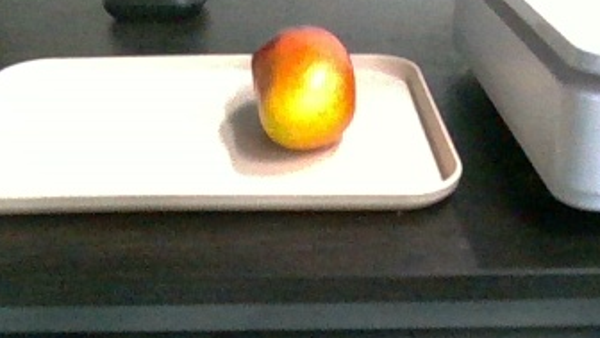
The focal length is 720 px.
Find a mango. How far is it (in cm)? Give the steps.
Location: (306, 84)
Opposite edges: (256, 96), (355, 82)
Size in pixels = sqrt((355 - 256)^2 + (96 - 82)^2) = 100 px
Actual size: about 5.7 cm
Depth = focal length * actual size / size in pixels = 720 * 5.7 / 100 = 41.0 cm
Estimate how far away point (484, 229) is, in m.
0.348
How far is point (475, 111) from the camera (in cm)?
47.3
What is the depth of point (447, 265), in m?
0.324
